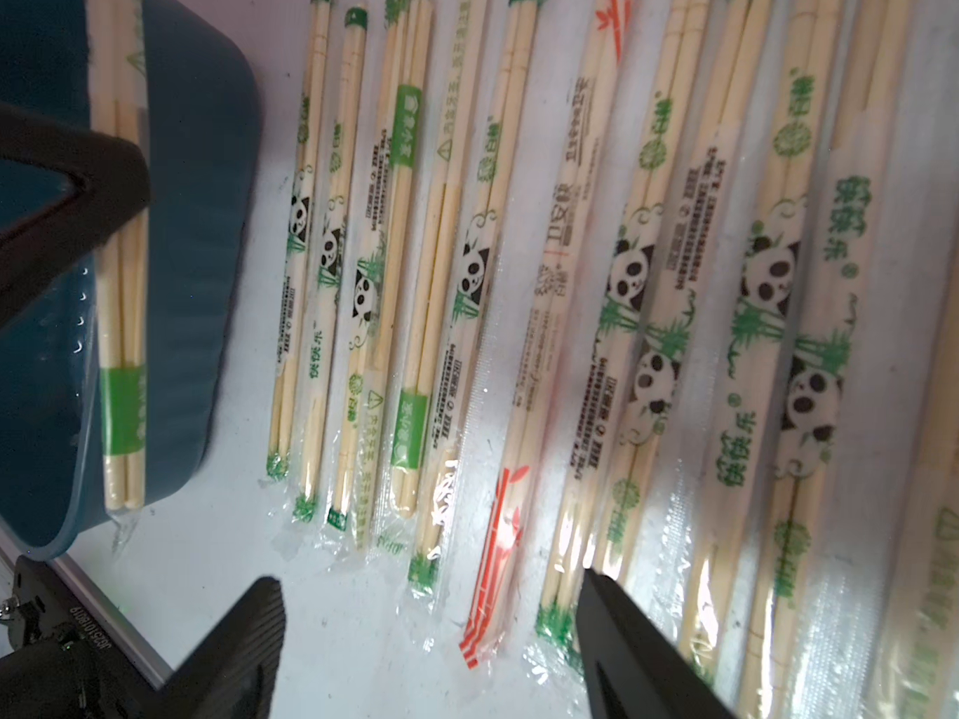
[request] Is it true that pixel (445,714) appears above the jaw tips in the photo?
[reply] No
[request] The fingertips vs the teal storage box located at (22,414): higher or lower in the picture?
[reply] Lower
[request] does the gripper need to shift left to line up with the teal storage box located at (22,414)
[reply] Yes
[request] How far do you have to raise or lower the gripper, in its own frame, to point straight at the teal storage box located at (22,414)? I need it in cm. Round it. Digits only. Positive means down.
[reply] 8
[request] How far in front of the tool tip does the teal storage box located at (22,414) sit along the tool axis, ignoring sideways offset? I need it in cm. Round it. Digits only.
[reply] 18
